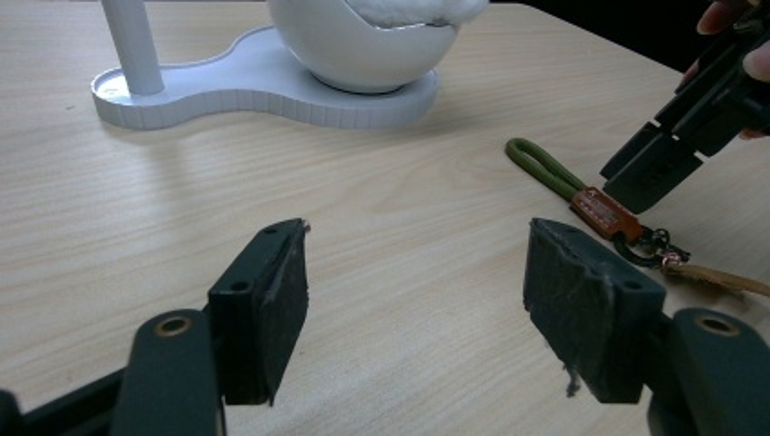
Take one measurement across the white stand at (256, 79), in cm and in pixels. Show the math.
Physical size ≈ 20.4 cm
Edge pixels: (120, 62), (431, 103)
Size in pixels = √((431 − 120)² + (103 − 62)²) = 314 px
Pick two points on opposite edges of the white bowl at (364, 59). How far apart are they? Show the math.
Physical size ≈ 10.8 cm
Edge pixels: (276, 30), (435, 66)
Size in pixels = √((435 − 276)² + (66 − 30)²) = 163 px
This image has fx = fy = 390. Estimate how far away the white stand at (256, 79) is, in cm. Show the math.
Distance from the camera = focal length × physical size / size in pixels = 390 × 20.4 / 314 = 25.3 cm
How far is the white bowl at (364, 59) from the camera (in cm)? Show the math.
Distance from the camera = focal length × physical size / size in pixels = 390 × 10.8 / 163 = 25.8 cm
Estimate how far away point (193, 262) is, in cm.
16.8
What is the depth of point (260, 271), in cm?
7.3
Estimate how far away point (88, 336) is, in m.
0.137
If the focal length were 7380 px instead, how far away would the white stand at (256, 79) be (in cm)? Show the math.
Distance from the camera = focal length × physical size / size in pixels = 7380 × 20.4 / 314 = 479.5 cm
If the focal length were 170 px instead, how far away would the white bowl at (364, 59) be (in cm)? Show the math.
Distance from the camera = focal length × physical size / size in pixels = 170 × 10.8 / 163 = 11.3 cm
